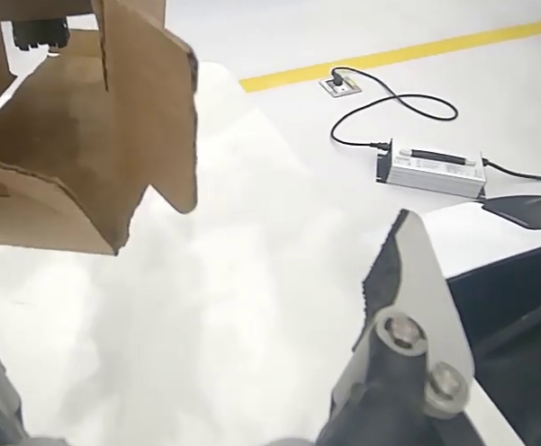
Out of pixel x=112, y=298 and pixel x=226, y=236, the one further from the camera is pixel x=226, y=236.
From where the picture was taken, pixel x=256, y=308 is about 34.9 cm away.
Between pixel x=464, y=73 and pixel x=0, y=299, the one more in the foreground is pixel x=0, y=299.
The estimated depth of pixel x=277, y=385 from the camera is 31.0 cm.
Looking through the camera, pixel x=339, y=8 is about 221.6 cm away.
